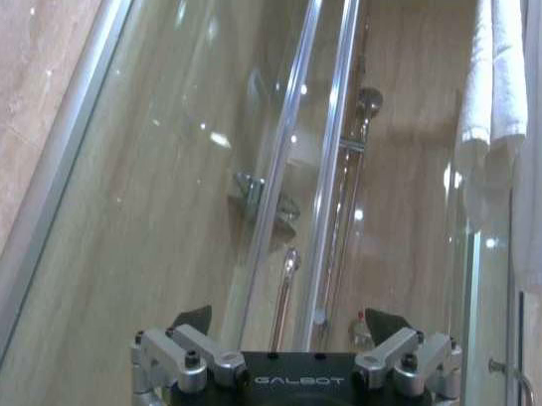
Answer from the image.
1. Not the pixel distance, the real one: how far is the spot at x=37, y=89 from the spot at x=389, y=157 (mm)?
~1126 millimeters
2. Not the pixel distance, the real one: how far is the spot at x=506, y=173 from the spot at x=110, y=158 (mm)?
~761 millimeters
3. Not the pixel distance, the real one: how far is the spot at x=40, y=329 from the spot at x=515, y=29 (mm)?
~918 millimeters
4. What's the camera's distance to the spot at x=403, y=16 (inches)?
~52.9 inches
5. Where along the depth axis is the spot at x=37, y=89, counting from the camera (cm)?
~51.7 centimeters
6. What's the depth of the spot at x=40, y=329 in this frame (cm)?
~50.9 centimeters
